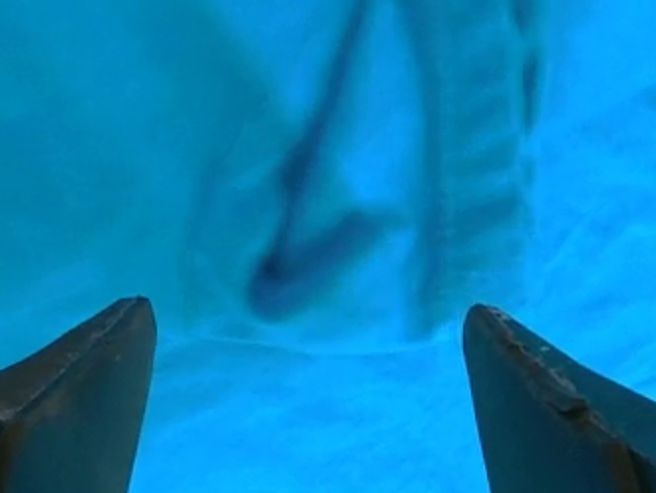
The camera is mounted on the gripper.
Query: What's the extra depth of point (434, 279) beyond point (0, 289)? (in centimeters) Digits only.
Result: 2.9
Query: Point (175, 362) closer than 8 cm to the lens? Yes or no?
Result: No
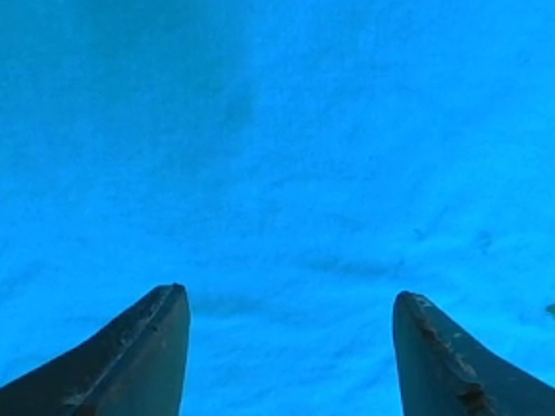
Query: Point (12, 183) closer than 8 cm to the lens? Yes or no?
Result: No
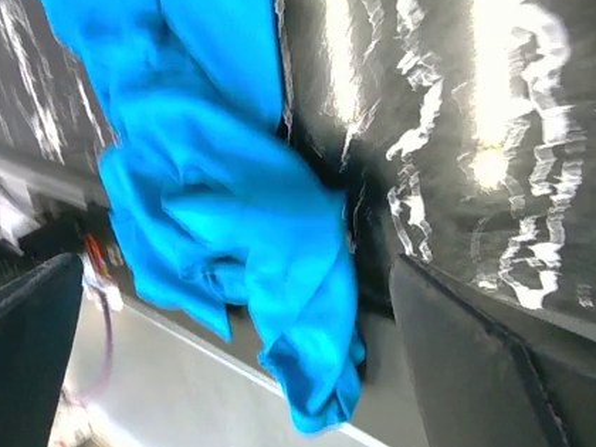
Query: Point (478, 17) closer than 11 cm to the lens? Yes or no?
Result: No
